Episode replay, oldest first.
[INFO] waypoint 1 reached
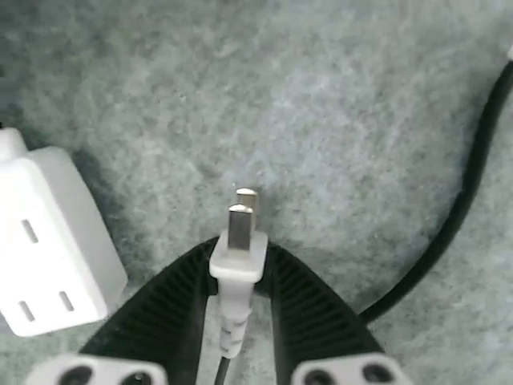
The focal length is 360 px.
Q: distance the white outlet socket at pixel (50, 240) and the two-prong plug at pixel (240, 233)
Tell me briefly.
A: They're about 5.0 cm apart.
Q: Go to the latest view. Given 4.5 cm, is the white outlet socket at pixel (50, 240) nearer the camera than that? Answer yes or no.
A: No.
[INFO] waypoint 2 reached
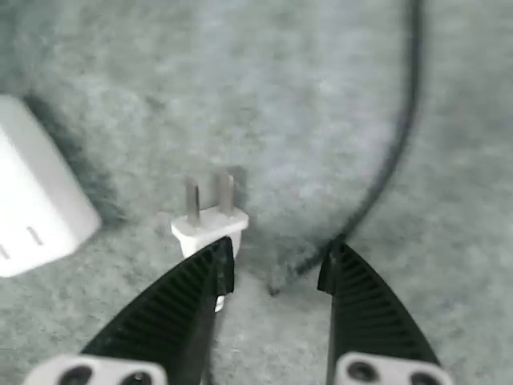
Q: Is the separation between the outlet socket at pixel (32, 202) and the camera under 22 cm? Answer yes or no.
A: Yes.
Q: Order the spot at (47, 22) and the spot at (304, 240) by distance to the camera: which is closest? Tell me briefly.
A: It looks like the spot at (47, 22) is nearer.
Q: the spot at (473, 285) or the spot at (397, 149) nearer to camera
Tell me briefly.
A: Going with the spot at (397, 149).
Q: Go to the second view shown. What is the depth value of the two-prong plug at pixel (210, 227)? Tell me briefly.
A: It's roughly 12.5 cm from the lens.
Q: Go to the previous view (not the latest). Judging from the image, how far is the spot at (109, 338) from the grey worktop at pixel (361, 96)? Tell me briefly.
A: Approximately 8.7 cm.
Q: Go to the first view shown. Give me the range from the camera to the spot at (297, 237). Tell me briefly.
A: Estimated at 11.9 cm.
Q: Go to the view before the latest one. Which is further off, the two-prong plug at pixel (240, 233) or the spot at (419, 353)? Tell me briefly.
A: The spot at (419, 353) sits farther back.
